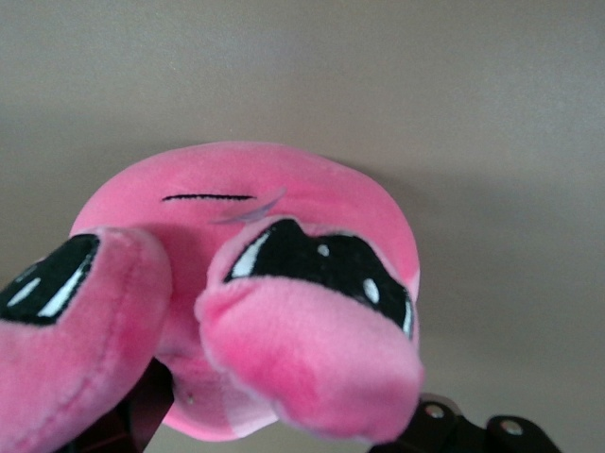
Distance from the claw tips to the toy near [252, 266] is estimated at 77 millimeters.
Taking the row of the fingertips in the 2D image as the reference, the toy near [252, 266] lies above it.
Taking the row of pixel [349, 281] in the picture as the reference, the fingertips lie below it.
